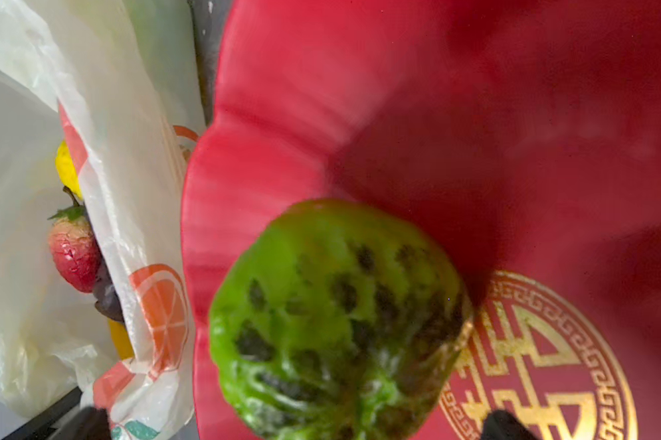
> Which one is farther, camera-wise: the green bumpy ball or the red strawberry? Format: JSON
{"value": "red strawberry"}
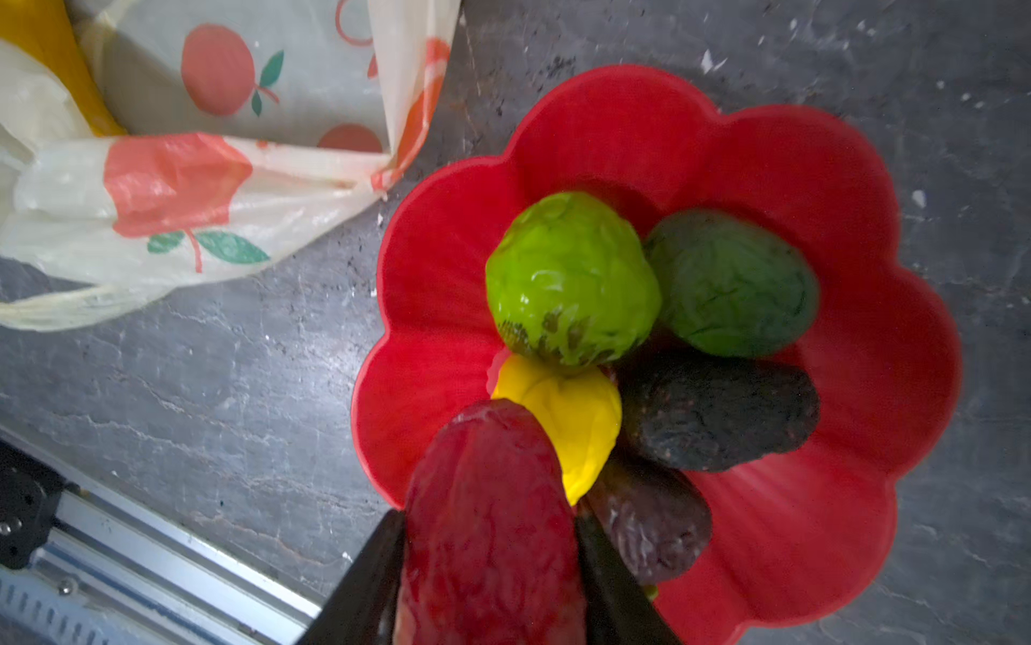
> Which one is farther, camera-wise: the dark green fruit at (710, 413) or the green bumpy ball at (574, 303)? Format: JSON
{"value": "dark green fruit"}
